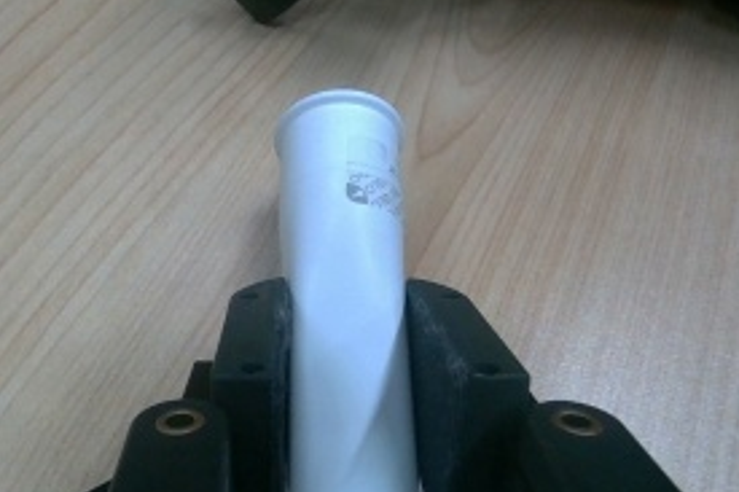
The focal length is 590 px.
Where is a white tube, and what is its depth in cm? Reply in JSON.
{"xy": [345, 323], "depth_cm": 8.5}
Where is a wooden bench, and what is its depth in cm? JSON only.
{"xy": [592, 192], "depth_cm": 14.2}
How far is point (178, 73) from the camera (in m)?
0.165
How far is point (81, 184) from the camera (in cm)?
14.6
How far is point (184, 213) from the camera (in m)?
0.141
